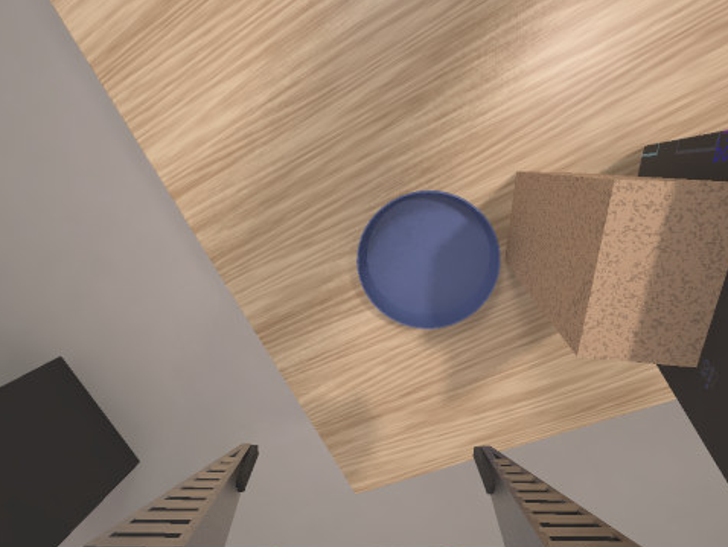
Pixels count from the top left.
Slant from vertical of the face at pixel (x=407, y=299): 90 degrees
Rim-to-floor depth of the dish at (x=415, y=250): 1.6 cm
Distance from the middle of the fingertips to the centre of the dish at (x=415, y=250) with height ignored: 3.2 cm
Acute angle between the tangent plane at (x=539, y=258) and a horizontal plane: 90 degrees
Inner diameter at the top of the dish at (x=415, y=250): 9.1 cm
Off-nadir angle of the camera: 18 degrees
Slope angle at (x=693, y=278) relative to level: 0 degrees
